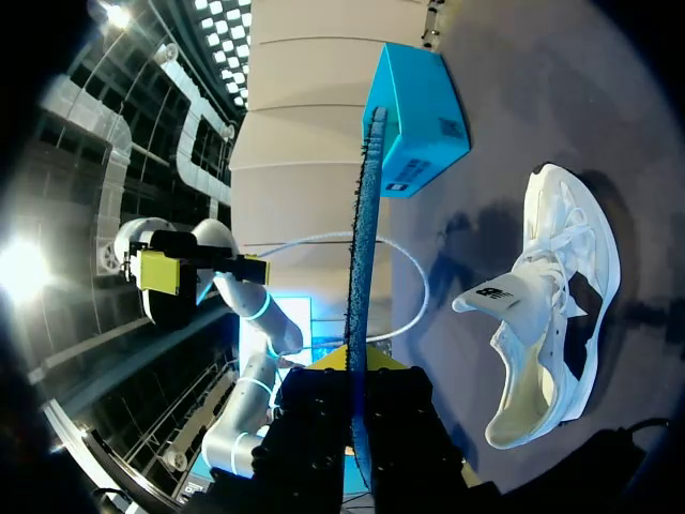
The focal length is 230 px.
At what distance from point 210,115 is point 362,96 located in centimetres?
521.0

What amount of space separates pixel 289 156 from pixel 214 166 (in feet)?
17.06

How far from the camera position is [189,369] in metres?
4.26

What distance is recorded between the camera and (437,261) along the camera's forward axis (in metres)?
0.52

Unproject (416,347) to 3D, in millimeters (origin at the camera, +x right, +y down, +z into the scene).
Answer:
(184, 262, 652)

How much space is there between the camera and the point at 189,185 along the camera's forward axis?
4.25 metres

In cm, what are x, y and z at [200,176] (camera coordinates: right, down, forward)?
(-413.8, -230.1, 455.2)

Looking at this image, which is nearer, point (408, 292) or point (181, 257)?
point (181, 257)

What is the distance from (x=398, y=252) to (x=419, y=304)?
0.24m

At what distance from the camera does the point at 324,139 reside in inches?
67.30

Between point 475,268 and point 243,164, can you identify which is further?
point 243,164

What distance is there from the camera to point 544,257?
5.54 inches

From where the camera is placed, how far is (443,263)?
491mm

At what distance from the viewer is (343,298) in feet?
6.59

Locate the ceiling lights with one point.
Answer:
(230, 27)

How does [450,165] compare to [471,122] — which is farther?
[450,165]

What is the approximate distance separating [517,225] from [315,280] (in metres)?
1.80

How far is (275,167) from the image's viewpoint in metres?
1.65
